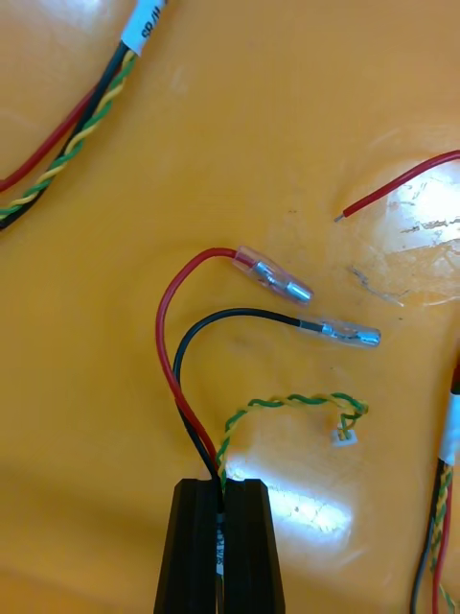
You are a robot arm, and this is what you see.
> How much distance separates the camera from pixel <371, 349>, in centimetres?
10.4
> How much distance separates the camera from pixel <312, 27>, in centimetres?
8.0
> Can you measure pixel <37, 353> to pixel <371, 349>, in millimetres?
91
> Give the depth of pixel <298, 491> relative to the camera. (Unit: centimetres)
11.9
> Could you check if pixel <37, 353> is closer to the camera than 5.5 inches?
Yes.
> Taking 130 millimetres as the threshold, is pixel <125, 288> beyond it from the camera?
No.
